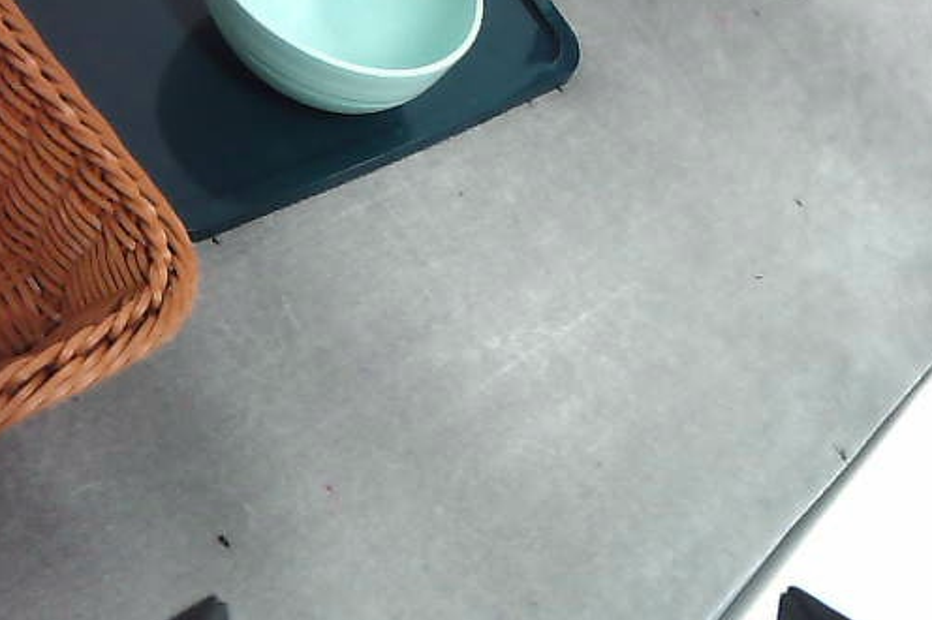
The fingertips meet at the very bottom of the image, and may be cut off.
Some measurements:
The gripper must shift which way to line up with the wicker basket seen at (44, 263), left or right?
left

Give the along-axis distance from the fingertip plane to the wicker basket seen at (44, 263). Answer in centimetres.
18.8 centimetres

